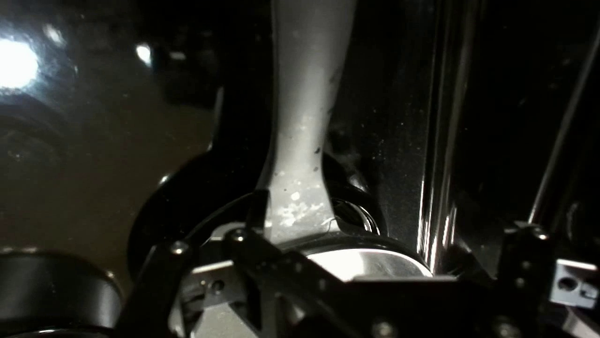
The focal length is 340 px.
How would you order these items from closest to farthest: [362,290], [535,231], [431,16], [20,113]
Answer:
[362,290]
[535,231]
[20,113]
[431,16]

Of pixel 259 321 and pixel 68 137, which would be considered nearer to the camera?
pixel 259 321

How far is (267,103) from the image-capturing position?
0.239 m

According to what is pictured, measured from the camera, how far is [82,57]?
0.605 ft

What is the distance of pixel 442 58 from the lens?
0.270 meters

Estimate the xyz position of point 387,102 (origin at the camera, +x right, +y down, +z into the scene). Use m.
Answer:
(0.069, -0.054, 0.276)

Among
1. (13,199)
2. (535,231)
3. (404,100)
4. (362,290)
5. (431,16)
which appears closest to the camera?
(362,290)

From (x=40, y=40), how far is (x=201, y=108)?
0.285 feet

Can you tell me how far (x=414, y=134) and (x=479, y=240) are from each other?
6.90 inches

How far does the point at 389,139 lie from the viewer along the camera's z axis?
0.297 meters

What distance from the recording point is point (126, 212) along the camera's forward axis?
244 millimetres

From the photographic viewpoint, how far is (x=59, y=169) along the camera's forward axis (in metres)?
0.211

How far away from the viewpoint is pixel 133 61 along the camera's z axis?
19.5 cm

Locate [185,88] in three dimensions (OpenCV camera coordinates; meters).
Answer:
(-0.072, -0.050, 0.213)

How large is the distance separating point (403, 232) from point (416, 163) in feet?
0.299

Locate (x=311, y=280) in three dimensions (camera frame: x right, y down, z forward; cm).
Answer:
(0.2, 2.8, 8.7)

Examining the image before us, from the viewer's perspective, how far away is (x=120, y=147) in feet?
0.714

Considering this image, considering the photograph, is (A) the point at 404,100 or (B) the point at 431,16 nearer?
(B) the point at 431,16

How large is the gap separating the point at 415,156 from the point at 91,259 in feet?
0.919

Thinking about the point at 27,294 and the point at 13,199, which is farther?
the point at 27,294

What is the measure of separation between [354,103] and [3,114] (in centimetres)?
21.7

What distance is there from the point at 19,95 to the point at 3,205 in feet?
0.247

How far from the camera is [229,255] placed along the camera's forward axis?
109 mm
